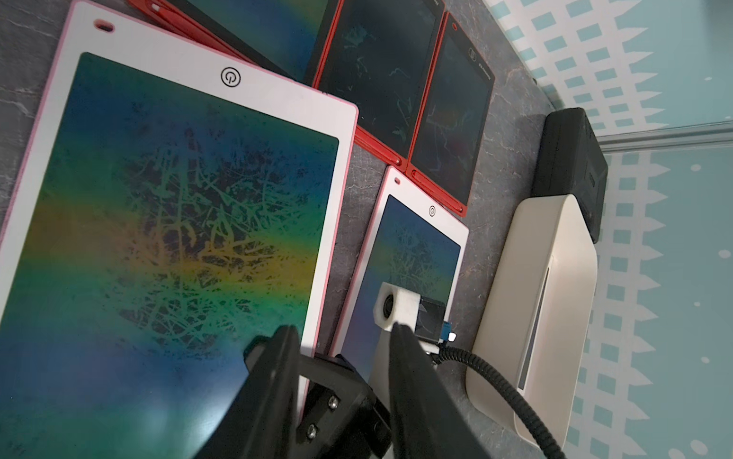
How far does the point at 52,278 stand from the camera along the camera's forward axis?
16.7cm

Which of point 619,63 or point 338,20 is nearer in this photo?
point 338,20

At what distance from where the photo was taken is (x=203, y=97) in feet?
0.677

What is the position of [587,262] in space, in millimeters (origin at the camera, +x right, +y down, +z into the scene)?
(433, 58, 683)

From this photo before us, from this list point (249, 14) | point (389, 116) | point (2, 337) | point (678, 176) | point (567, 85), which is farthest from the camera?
point (678, 176)

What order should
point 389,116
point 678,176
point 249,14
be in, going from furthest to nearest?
point 678,176 > point 389,116 > point 249,14

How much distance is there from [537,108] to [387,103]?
1.435 ft

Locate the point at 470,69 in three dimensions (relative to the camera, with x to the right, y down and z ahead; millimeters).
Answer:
(164, -240, 513)

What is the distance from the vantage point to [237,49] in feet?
0.781

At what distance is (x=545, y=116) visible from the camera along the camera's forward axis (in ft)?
2.287

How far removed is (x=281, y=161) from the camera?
0.753 feet

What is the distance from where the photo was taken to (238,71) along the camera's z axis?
21.8 cm

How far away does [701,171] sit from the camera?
0.736 metres

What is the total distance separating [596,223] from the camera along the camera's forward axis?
2.455 ft

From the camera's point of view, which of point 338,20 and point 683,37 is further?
point 683,37

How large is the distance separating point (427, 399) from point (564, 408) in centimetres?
70.5

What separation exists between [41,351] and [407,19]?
45.9 centimetres

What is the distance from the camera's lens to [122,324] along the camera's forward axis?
0.187 m

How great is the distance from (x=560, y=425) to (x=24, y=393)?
0.741 meters

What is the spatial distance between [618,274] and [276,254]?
34.21 inches

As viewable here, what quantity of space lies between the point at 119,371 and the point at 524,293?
53.1 centimetres

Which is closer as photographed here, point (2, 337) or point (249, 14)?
point (2, 337)

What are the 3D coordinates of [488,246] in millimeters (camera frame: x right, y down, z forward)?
(198, 24, 550)
